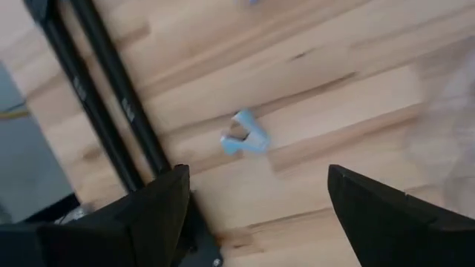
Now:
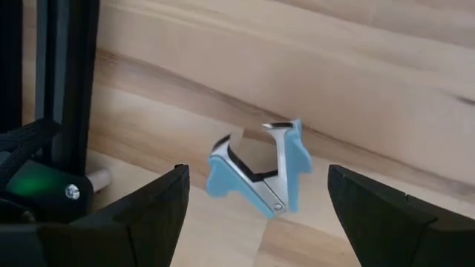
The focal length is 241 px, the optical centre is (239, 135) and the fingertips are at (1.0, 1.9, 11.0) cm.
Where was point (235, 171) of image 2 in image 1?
[232, 141]
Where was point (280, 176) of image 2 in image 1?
[250, 132]
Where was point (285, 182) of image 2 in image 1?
[256, 132]
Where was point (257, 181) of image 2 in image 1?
[244, 139]
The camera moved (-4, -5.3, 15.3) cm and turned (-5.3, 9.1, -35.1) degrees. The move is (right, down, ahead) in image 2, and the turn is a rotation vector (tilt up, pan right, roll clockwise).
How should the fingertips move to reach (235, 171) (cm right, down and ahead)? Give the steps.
In image 1: (232, 141)
Lens distortion: small
Without the rotation = (232, 141) rotated by (5.3, -9.1, 35.1) degrees = (200, 103)
Shift in y = 103 − 171 = -68 px
Pixels from centre = 103 − 135 = -32 px
Depth = (focal length × move down − pixels from centre × move ahead) ÷ shift = (241 × (-5.3) − (-32) × 15.3) ÷ (-68) = (-1277.3 − (-489.6)) ÷ (-68) = -787.7 ÷ (-68) = 11.6 cm
Right of the camera = (x − centre x) × depth ÷ focal length = (235 − 239) × 11.6 ÷ 241 = -0.2 cm
Down from the camera = (y − centre y) × depth ÷ focal length = (171 − 135) × 11.6 ÷ 241 = 1.7 cm
Offset = (right, down, depth) − fingertips = (-0.2, 1.7, 11.6) − (1.0, 1.9, 11.0) = (-1.2, -0.2, 0.6) cm
Would the fingertips close on that exact spot? maybe
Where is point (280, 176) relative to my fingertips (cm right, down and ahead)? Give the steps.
In image 1: (250, 132)
Lens distortion: small
Without the rotation = (250, 132) rotated by (5.3, -9.1, 35.1) degrees = (220, 106)
Shift in y = 106 − 176 = -70 px
Pixels from centre = 106 − 135 = -29 px
Depth = (focal length × move down − pixels from centre × move ahead) ÷ shift = (241 × (-5.3) − (-29) × 15.3) ÷ (-70) = (-1277.3 − (-443.7)) ÷ (-70) = -833.6 ÷ (-70) = 11.9 cm
Right of the camera = (x − centre x) × depth ÷ focal length = (280 − 239) × 11.9 ÷ 241 = 2.0 cm
Down from the camera = (y − centre y) × depth ÷ focal length = (176 − 135) × 11.9 ÷ 241 = 2.0 cm
Offset = (right, down, depth) − fingertips = (2.0, 2.0, 11.9) − (1.0, 1.9, 11.0) = (1.0, 0.1, 0.9) cm
Would the fingertips close on that exact spot? maybe
